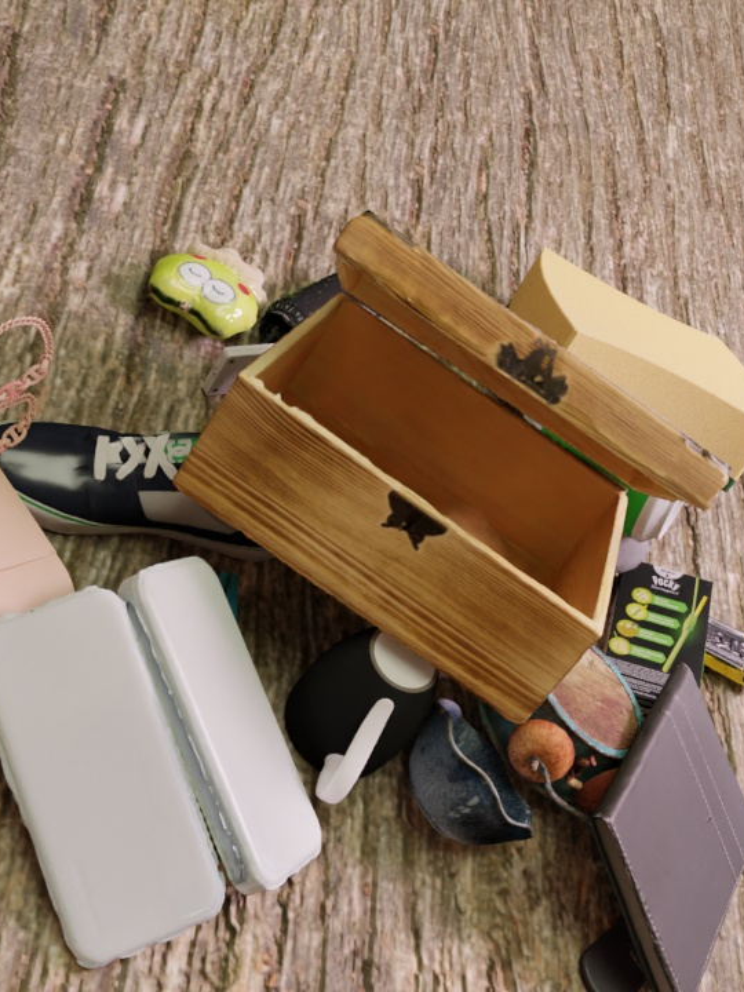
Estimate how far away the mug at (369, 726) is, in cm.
83.6
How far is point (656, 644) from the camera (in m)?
1.048
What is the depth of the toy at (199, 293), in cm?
103.9
